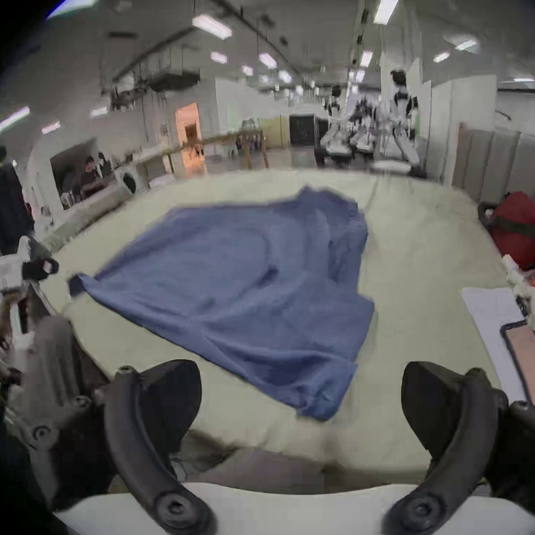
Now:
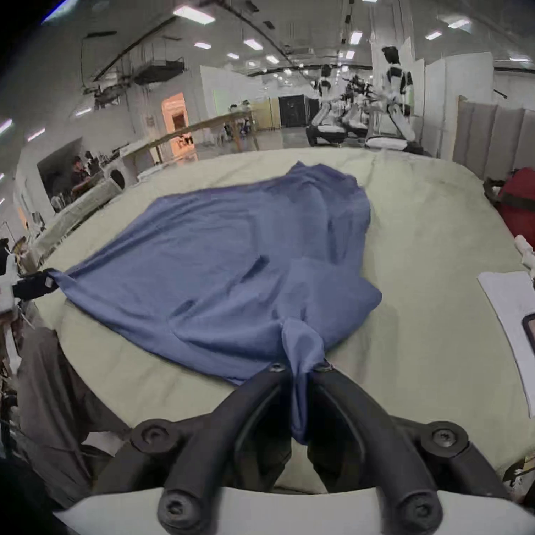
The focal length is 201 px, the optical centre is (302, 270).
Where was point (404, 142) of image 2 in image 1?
[408, 165]
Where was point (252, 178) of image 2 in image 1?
[263, 197]
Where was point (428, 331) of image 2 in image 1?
[412, 336]
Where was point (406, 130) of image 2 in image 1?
[411, 153]
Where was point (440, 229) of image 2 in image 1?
[431, 250]
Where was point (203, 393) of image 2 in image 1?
[216, 378]
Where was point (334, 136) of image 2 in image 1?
[341, 157]
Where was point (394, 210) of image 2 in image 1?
[390, 233]
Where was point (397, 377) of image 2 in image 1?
[383, 372]
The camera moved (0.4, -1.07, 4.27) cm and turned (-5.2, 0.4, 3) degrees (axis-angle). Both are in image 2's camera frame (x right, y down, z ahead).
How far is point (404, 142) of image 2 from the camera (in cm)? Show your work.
Same point in image 1: (408, 165)
Lens distortion: too large to triangulate
Depth ≈ 181.1 cm
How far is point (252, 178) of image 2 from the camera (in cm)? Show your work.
Same point in image 1: (263, 197)
Lens distortion: too large to triangulate
Depth ≈ 56.4 cm
